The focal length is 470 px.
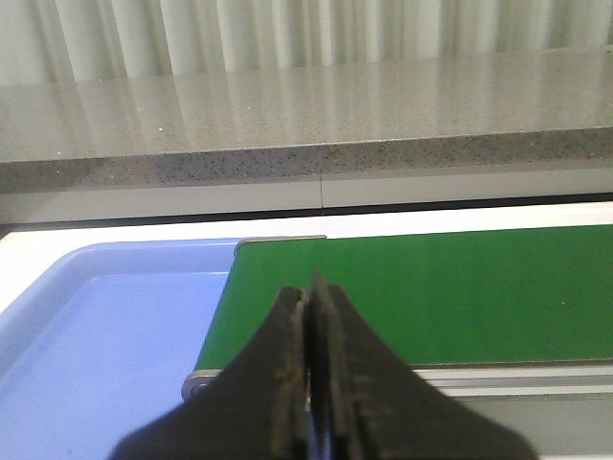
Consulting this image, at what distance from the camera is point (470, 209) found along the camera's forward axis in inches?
22.92

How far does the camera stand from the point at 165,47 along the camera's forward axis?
1041mm

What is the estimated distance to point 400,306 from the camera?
314mm

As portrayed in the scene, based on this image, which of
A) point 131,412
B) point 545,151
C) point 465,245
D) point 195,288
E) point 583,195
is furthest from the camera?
point 583,195

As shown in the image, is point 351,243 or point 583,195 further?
point 583,195

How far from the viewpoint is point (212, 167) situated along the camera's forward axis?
22.80 inches

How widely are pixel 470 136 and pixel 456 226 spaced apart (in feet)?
0.344

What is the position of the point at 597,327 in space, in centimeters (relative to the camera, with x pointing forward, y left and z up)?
(27.8, -17.0, -7.0)

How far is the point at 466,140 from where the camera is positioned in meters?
0.545

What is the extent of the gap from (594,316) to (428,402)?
274 millimetres

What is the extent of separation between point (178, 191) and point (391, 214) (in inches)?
10.71

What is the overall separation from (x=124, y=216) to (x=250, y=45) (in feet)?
1.770

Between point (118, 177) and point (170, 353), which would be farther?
point (118, 177)

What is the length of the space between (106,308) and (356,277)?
25.4 cm

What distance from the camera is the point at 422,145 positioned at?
1.808 ft

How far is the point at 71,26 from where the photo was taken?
1.013 m

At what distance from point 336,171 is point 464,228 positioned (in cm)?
16.3

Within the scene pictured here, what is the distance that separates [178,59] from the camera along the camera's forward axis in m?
1.030

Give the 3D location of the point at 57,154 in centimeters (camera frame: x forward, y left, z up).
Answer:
(59.9, 31.6, 6.8)

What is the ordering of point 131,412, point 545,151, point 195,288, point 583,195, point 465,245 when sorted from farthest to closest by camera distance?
point 583,195, point 545,151, point 195,288, point 465,245, point 131,412

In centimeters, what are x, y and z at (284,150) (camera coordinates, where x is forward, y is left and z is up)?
(56.4, 2.7, 6.9)

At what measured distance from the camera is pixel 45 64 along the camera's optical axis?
105.5 cm

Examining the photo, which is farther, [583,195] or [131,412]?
[583,195]
